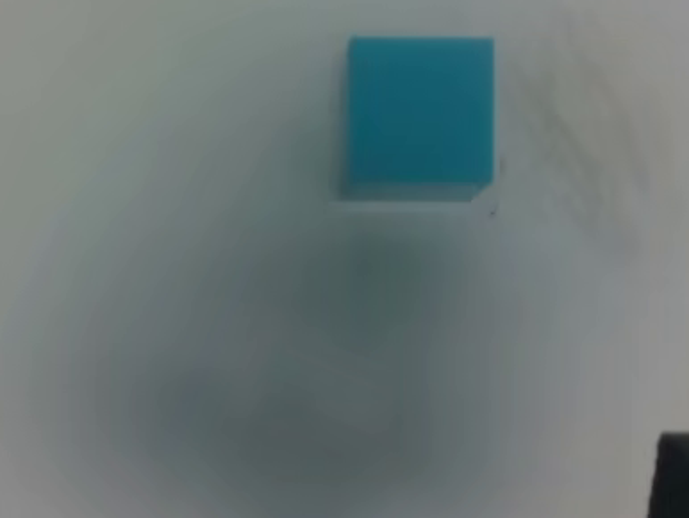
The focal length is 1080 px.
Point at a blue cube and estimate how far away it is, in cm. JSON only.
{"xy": [420, 93], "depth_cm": 29.5}
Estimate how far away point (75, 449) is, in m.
0.314
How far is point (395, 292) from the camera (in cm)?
32.2
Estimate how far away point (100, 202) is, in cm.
32.8
